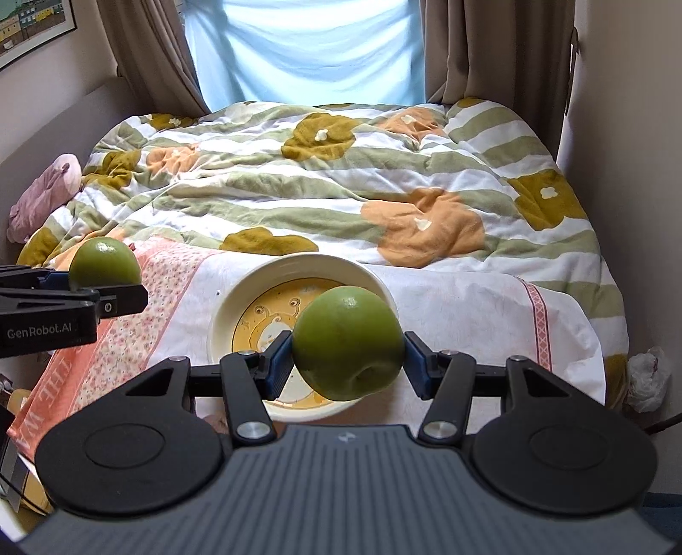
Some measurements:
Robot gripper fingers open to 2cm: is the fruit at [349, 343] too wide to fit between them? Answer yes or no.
yes

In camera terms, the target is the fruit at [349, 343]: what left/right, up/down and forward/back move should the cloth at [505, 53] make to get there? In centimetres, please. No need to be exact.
left by 58cm, then down by 79cm, then back by 74cm

